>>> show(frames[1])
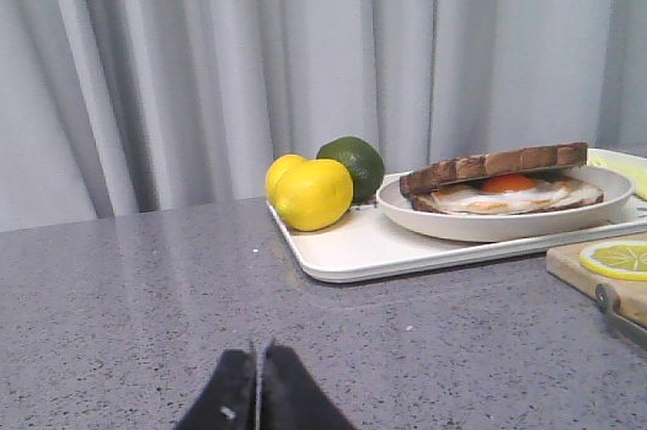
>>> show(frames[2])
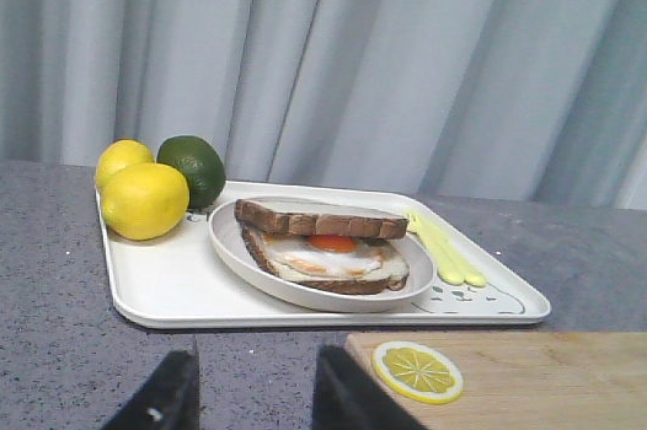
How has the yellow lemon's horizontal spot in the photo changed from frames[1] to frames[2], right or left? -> left
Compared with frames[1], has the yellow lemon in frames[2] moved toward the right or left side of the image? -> left
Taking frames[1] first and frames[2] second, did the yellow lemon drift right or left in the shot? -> left
